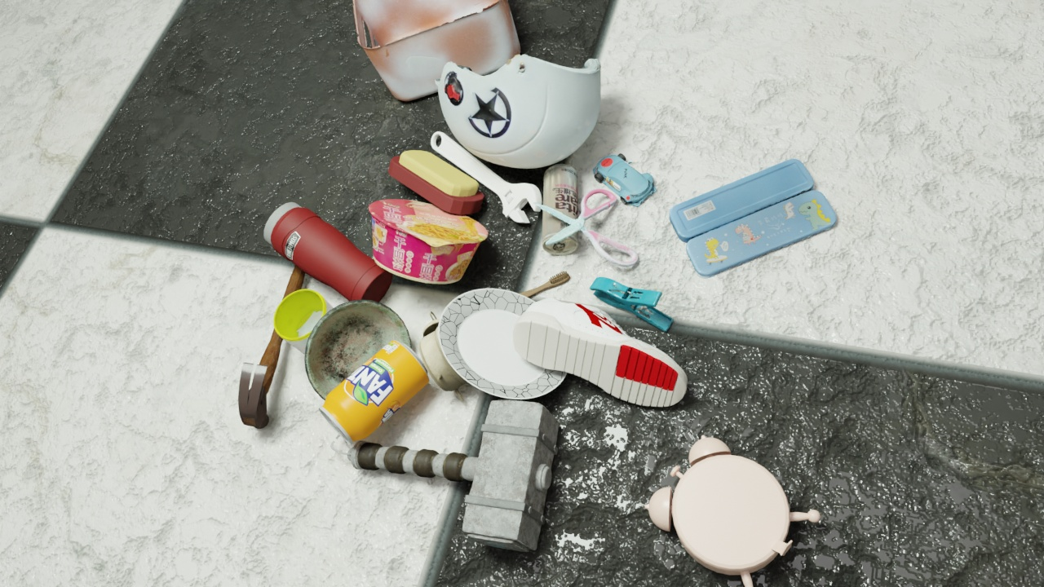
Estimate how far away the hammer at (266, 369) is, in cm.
115.5
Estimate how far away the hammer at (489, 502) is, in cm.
99.3
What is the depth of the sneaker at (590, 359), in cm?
100.6
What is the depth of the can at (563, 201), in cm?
113.7
